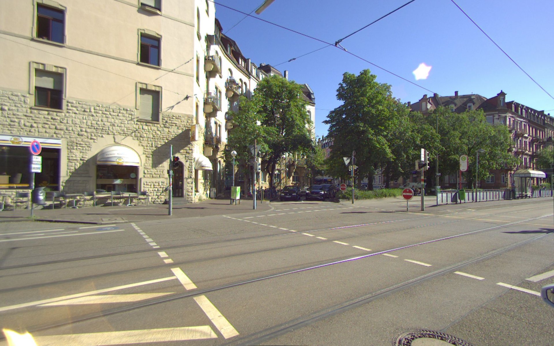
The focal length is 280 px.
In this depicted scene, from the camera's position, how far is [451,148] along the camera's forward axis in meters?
38.5

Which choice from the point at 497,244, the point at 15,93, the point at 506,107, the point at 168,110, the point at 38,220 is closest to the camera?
the point at 497,244

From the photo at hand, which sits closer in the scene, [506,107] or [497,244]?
[497,244]

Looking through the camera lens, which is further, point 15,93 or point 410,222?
point 15,93

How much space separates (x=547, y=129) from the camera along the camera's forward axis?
78282mm

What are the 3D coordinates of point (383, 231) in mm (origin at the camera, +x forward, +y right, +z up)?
(8496, 3113, -1611)

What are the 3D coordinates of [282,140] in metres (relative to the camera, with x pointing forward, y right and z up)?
(36.29, 0.47, 4.20)

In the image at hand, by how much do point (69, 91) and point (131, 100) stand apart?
121 inches

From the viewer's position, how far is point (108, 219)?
11.6m

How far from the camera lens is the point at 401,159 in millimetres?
33317

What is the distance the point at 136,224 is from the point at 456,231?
417 inches

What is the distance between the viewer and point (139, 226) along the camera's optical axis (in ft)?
32.1

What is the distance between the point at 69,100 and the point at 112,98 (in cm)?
214

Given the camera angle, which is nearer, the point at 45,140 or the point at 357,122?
the point at 45,140

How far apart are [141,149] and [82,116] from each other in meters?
3.46

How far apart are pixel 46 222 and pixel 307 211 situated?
35.6 feet

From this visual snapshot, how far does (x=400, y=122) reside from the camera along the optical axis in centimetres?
3388

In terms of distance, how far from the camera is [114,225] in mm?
10175

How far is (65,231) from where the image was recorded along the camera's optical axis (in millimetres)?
9082

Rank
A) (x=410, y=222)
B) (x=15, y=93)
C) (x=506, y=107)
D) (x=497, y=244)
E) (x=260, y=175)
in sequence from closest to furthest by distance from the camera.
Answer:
(x=497, y=244) → (x=410, y=222) → (x=15, y=93) → (x=260, y=175) → (x=506, y=107)

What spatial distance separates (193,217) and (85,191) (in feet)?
25.4

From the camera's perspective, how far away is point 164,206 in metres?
15.6

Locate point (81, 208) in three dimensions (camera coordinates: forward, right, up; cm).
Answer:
(1404, -975, -156)
